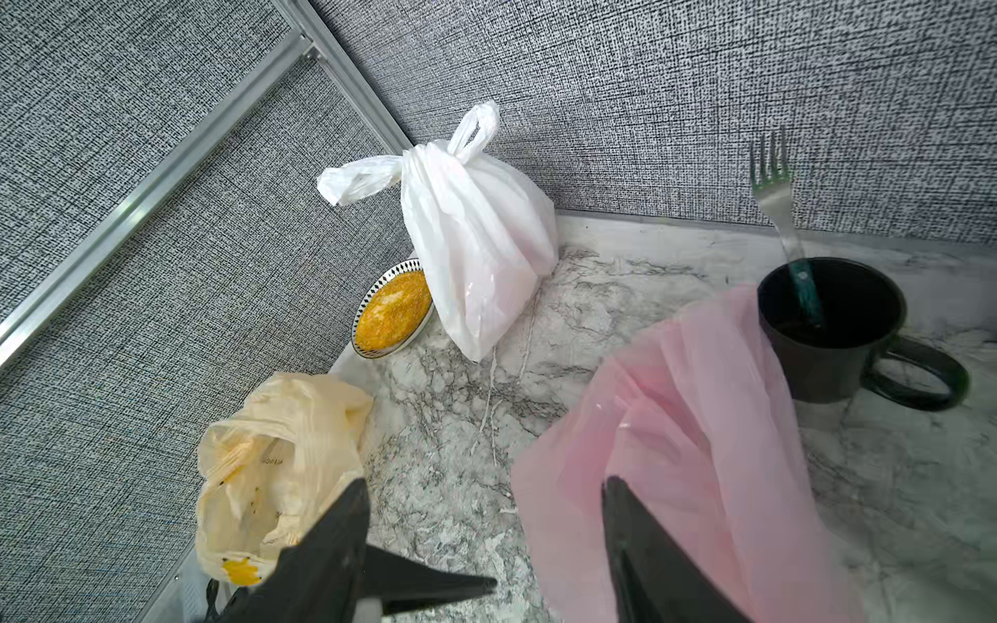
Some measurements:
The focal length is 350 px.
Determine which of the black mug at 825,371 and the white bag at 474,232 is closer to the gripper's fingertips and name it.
The black mug.

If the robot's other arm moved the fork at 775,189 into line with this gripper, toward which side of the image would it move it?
Left.

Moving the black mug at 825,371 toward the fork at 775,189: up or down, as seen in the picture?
Up.

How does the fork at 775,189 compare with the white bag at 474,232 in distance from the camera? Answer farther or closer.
Closer.

